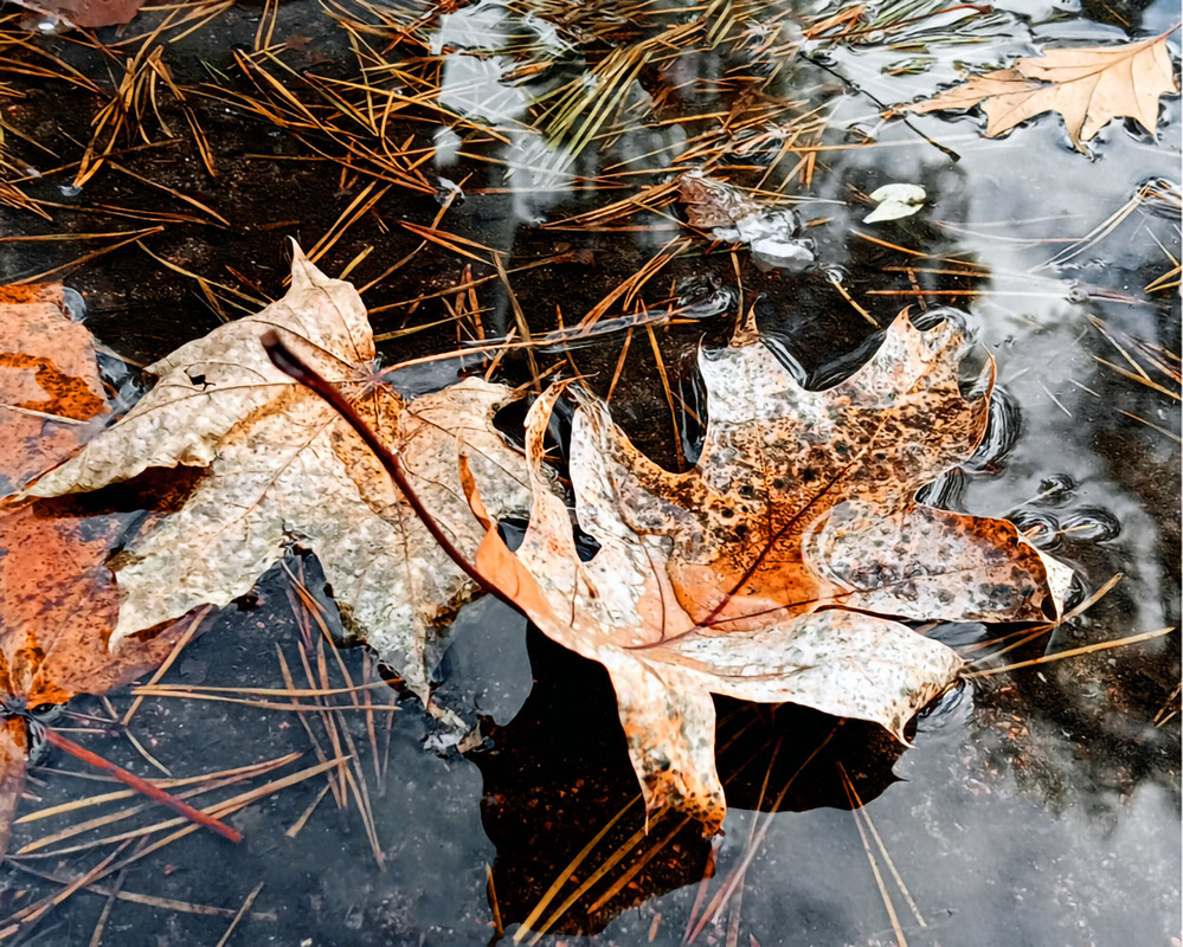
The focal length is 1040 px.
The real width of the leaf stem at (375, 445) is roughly 0.1 in.
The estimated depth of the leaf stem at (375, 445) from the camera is 9.6 in.
